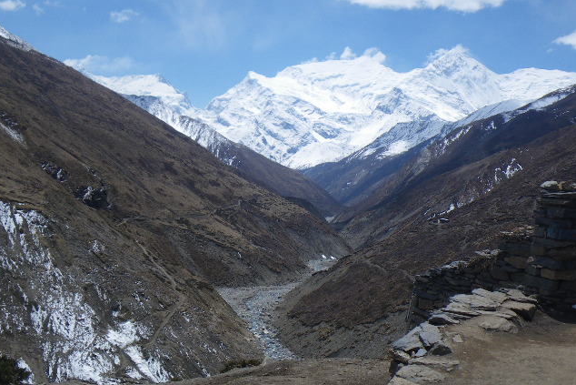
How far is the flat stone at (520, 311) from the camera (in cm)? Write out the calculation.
Endpoints: (504, 301), (533, 318)
True size ~ 36.9 cm
Size in the image = sqrt((533 - 504)**2 + (318 - 301)**2) = 34 px
Focal length ~ 630 px
Distance from the camera = focal length * true size / size in the image = 630 * 36.9 / 34 = 683.7 cm
